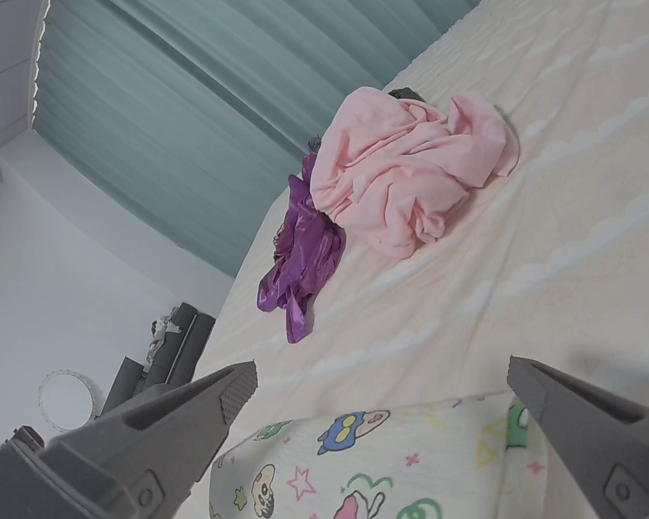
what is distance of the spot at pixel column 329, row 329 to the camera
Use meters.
around 0.312m
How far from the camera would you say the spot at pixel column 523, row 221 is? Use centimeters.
around 14.8cm
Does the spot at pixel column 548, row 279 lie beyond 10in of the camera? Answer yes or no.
no
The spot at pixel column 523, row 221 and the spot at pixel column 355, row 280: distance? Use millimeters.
around 203mm
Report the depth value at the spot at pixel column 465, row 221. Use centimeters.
around 20.4cm
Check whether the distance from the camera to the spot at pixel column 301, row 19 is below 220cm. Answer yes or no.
yes
